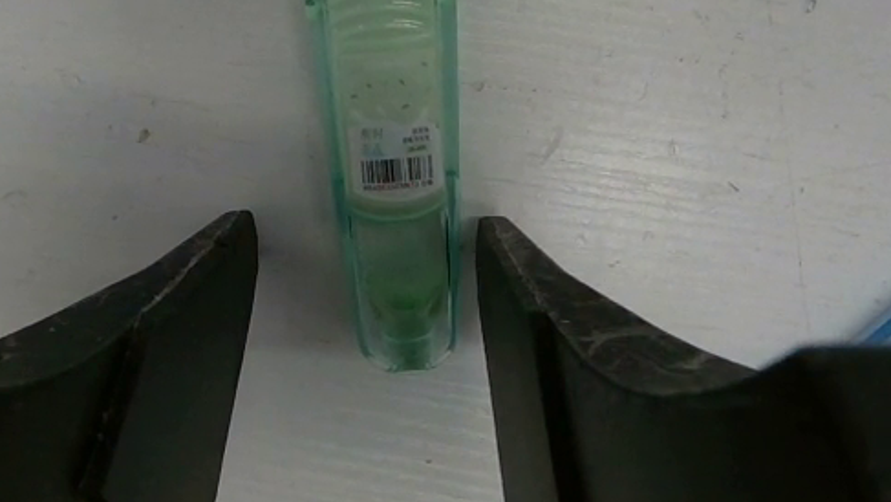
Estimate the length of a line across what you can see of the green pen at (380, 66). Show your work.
Real size ≈ 2.5 cm
Endpoints: (319, 68), (454, 64)
Size in pixels = sqrt((454 - 319)^2 + (68 - 64)^2) = 135 px
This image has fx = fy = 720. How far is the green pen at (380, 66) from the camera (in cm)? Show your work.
Distance = focal length * real size / size in pixels = 720 * 2.5 / 135 = 13.3 cm
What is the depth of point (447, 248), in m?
0.14
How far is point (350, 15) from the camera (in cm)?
12.5
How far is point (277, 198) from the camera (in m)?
0.15
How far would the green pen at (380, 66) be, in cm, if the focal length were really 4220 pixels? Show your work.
Distance = focal length * real size / size in pixels = 4220 * 2.5 / 135 = 78.1 cm
